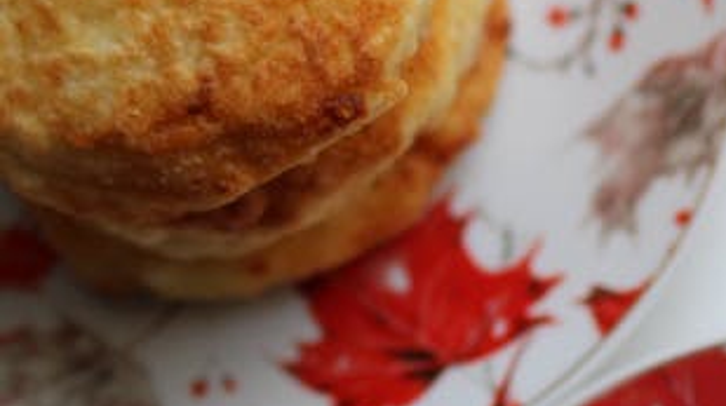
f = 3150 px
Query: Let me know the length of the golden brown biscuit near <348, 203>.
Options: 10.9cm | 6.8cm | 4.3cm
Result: 6.8cm
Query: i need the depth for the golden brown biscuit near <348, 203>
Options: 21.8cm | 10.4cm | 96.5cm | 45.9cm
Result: 45.9cm
